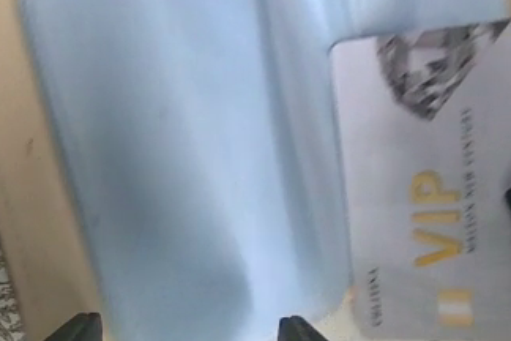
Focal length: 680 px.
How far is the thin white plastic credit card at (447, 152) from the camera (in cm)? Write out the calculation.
Real size ≈ 8.3 cm
Edge pixels: (447, 29), (447, 338)
Size in the image = 338 − 29 = 309 px
Distance from the camera = focal length × real size ÷ size in the image = 680 × 8.3 ÷ 309 = 18.3 cm
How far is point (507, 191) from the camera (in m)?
0.169
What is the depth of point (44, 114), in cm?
14.9
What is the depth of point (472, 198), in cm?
17.3
